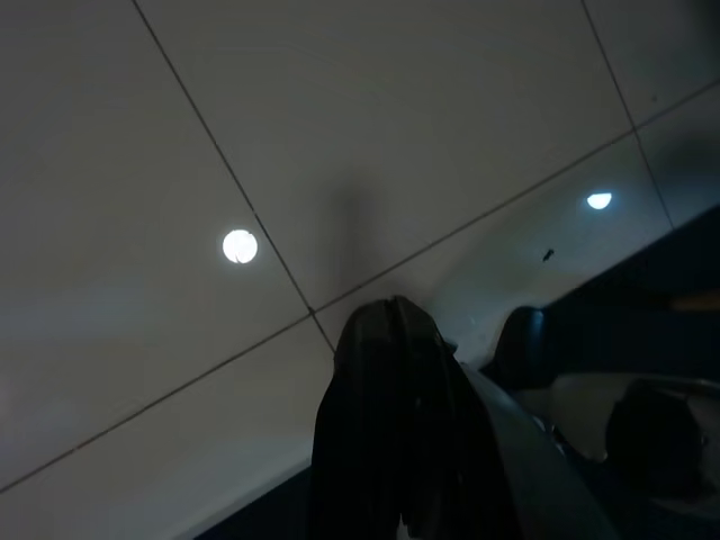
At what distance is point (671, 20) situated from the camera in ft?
2.572

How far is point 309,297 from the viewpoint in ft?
2.179

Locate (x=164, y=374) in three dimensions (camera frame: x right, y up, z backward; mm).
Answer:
(-277, -146, -635)

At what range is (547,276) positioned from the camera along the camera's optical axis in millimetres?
725

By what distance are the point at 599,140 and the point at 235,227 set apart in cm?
59.2

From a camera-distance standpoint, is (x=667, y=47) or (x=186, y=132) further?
(x=667, y=47)

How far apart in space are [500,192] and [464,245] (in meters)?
0.099

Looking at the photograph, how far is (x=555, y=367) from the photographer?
733mm

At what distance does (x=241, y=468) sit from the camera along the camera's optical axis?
0.665m

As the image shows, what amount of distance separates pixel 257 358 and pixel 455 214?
0.360 m

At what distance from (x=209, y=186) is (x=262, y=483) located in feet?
1.428

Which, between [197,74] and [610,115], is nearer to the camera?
[197,74]

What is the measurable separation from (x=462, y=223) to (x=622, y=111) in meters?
0.346

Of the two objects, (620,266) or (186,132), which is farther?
(620,266)

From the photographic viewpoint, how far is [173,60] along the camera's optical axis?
60.3cm

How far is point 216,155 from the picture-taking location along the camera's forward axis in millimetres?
623

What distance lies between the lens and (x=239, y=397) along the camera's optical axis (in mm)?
657

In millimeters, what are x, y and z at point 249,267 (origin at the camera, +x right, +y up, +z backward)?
(-161, 2, -645)

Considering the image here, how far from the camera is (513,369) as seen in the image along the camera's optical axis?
2.308 ft

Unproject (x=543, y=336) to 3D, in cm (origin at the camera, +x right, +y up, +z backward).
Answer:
(28.2, -10.7, -71.6)

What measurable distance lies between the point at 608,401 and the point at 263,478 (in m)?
0.479
